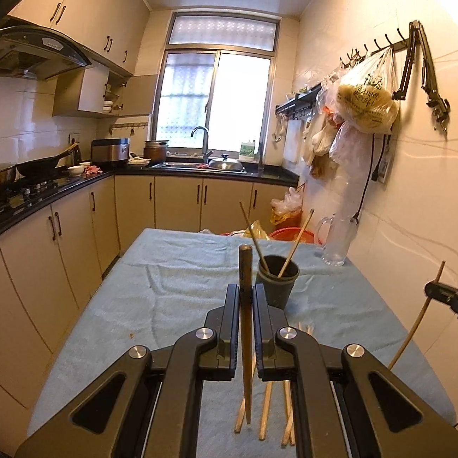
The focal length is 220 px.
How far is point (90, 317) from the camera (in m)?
0.31
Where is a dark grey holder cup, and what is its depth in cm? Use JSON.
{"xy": [278, 289], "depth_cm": 38.6}
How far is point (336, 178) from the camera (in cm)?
102.0
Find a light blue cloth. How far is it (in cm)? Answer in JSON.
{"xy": [158, 294], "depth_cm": 41.8}
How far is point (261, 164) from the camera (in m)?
1.95
